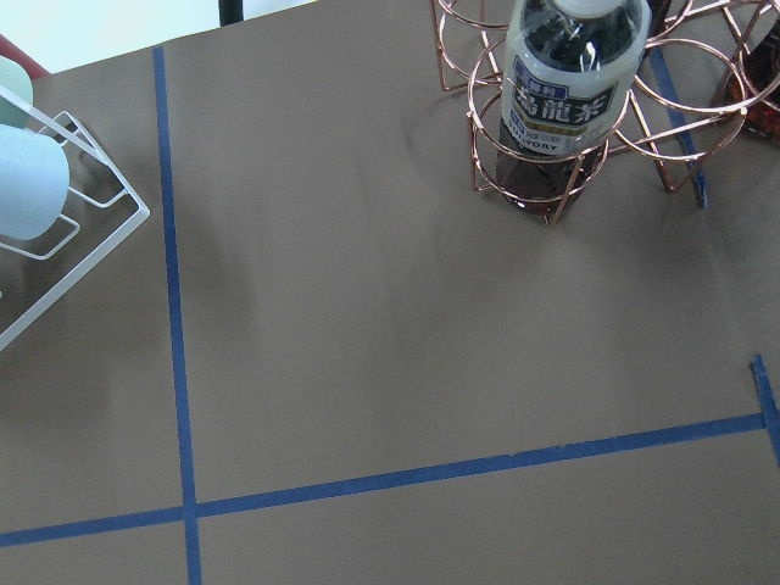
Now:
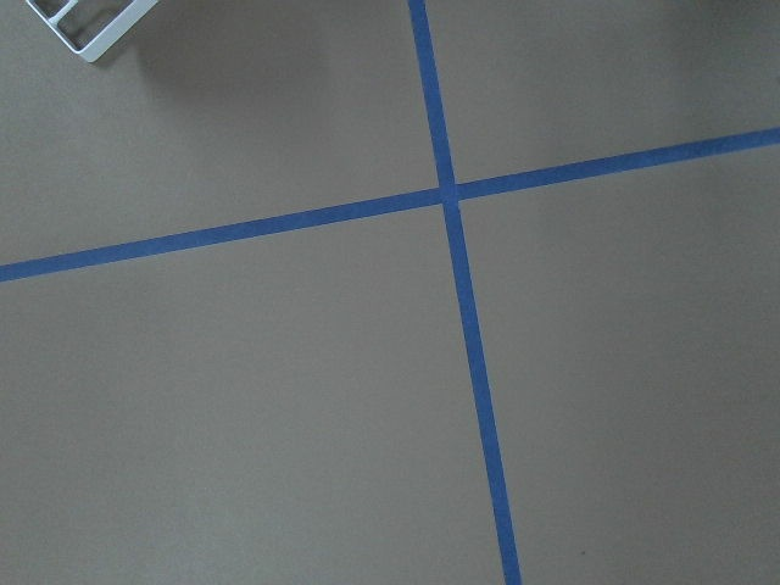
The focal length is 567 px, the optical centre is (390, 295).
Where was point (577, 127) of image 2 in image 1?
[294, 457]
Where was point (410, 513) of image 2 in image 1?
out of view
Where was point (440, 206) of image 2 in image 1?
[182, 523]
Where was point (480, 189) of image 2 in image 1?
[214, 509]
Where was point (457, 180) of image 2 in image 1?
[197, 500]
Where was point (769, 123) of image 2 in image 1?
[454, 458]
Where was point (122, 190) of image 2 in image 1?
out of view
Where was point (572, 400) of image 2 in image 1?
out of view
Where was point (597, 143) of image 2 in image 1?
[310, 471]
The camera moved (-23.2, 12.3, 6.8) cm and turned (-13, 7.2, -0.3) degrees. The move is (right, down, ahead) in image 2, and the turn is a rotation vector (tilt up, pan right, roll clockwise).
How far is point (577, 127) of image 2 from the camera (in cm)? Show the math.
Same point in image 1: (294, 457)
Lens distortion: small
Without the rotation = (294, 457) rotated by (13, -7.2, 0.3) degrees = (223, 326)
Disparity in x = 223 - 577 = -354 px
Pixels from centre = 223 - 390 = -167 px
Depth = (focal length * move right - pixels from centre * move ahead) / disparity = (567 * (-23.2) - (-167) * 6.8) / (-354) = (-13154.4 - (-1135.6)) / (-354) = -12018.8 / (-354) = 34.0 cm
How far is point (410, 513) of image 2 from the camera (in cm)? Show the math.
Same point in image 1: out of view, so can't triangulate
Depth by eye: about 34.6 cm
